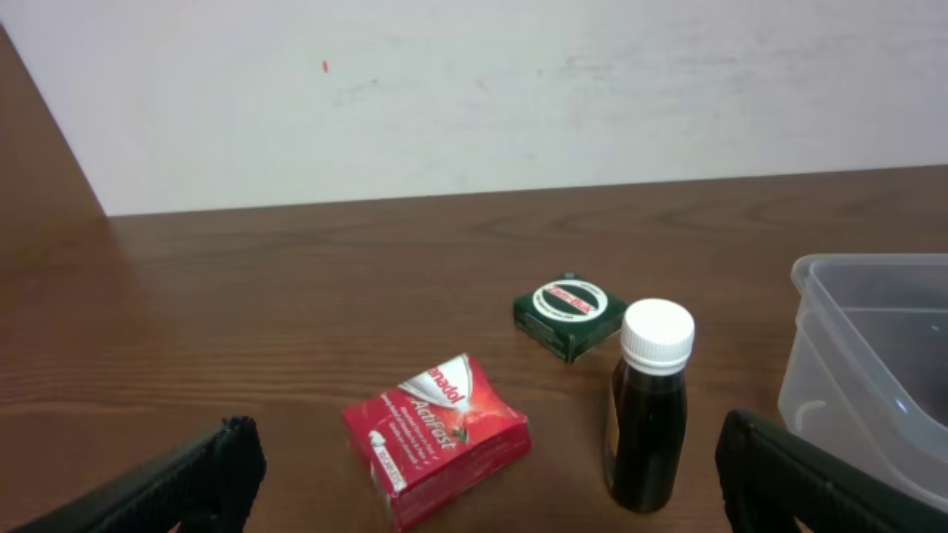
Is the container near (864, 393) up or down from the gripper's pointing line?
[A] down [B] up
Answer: A
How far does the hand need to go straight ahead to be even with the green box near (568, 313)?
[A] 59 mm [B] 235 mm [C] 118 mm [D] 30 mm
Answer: B
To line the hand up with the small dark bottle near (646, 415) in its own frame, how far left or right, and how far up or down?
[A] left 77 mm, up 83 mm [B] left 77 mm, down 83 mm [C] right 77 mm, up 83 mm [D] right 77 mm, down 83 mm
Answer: D
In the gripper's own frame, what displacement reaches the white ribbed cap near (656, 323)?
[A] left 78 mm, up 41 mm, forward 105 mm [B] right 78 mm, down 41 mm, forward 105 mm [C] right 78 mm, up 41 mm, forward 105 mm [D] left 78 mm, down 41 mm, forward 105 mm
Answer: B
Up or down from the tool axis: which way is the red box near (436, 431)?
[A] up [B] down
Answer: B
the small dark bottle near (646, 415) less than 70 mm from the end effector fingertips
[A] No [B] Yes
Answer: A
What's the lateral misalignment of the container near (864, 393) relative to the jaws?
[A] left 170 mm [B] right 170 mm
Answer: B
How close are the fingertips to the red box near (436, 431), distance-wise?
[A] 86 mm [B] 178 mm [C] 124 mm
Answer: B
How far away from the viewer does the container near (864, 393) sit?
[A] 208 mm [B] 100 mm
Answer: A
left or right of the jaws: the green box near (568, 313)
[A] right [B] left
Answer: A
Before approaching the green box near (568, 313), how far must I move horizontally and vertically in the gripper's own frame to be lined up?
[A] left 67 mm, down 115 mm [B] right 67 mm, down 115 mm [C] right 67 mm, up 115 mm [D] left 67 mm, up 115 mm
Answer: B
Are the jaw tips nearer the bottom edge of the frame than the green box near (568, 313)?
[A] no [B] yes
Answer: B
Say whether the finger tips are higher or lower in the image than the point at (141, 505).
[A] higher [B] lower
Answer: A
